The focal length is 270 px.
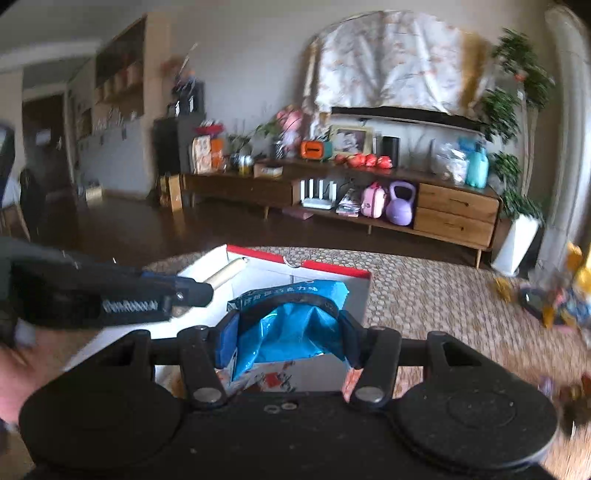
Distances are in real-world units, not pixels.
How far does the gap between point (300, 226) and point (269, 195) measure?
317 millimetres

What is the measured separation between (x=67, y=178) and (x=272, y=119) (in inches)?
175.20

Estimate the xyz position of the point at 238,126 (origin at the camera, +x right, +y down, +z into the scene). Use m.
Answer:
(-0.442, -1.076, 2.177)

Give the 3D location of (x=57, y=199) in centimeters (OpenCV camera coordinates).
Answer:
(-395.3, -88.2, 336.7)

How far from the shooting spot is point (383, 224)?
1576mm

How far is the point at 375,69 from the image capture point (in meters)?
1.392

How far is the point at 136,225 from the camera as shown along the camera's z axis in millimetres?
2130

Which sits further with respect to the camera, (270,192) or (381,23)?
(270,192)

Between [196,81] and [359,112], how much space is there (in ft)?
5.236

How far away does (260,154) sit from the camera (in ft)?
6.729

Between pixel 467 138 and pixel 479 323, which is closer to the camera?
pixel 479 323

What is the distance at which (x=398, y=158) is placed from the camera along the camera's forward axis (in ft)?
5.347

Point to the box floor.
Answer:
[273, 380]

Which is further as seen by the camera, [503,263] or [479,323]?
[503,263]

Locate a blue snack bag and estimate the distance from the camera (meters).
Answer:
(292, 321), 0.120 meters

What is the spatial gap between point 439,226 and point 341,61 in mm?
1225

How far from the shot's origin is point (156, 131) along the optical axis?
2.295 meters

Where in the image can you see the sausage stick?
(225, 274)

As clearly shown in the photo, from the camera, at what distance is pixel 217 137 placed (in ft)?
7.479

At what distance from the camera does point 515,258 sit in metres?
1.191
